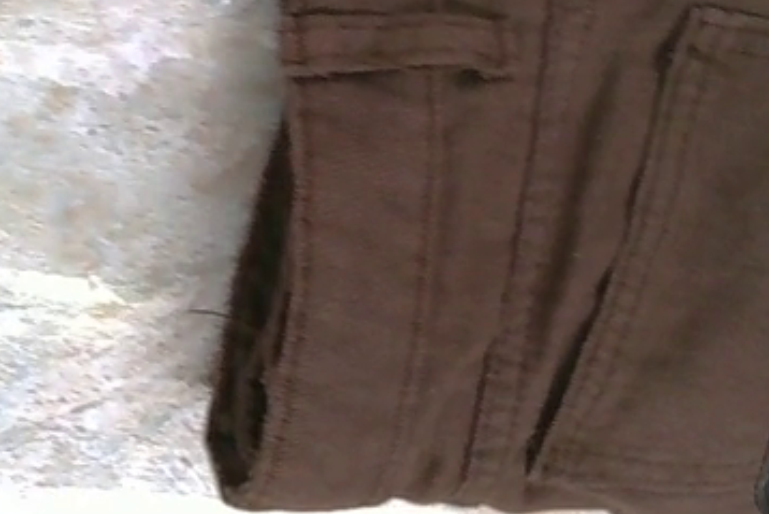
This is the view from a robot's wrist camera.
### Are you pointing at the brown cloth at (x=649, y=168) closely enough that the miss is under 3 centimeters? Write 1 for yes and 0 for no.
0

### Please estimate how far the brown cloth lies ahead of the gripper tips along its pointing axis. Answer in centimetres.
10.2 centimeters.

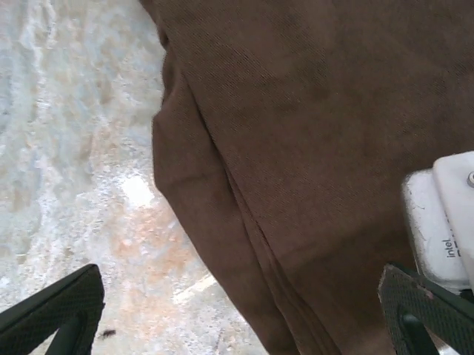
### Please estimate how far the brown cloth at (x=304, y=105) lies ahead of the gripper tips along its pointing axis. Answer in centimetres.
11.9 centimeters.

